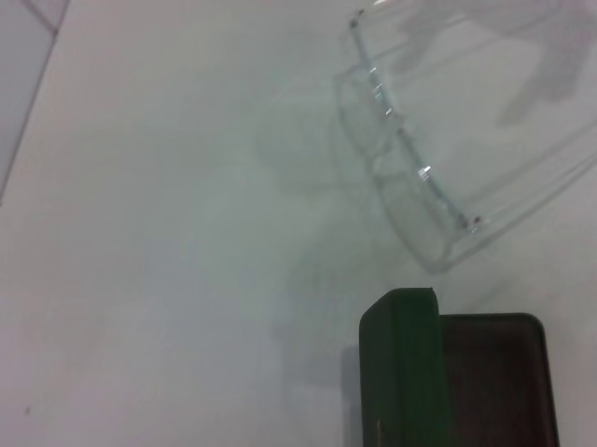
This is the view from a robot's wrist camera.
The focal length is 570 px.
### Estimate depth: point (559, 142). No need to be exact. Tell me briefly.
Around 31 cm.

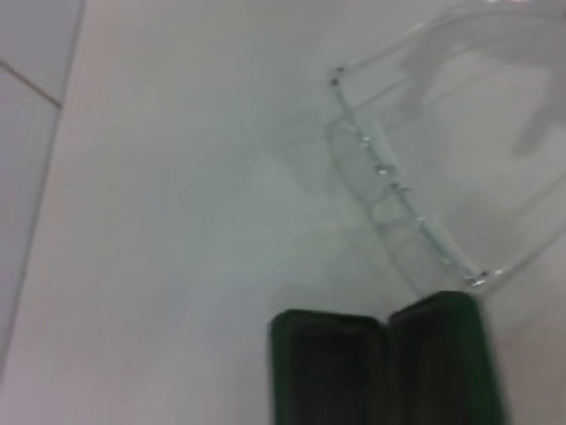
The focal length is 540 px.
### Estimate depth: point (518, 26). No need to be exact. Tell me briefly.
Around 32 cm.

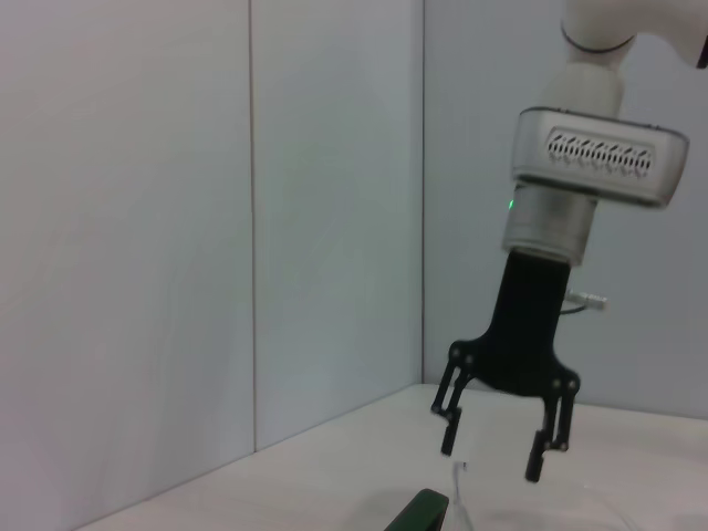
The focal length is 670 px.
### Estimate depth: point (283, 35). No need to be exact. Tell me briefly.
Around 68 cm.

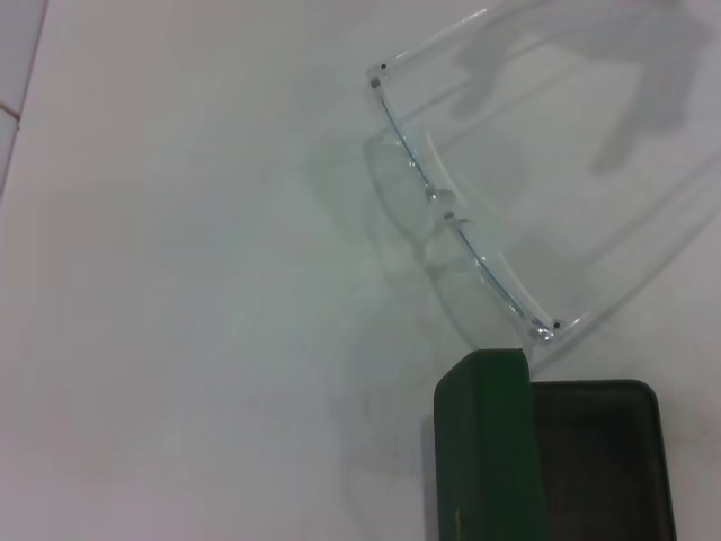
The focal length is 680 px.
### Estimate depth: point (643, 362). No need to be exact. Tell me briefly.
Around 27 cm.

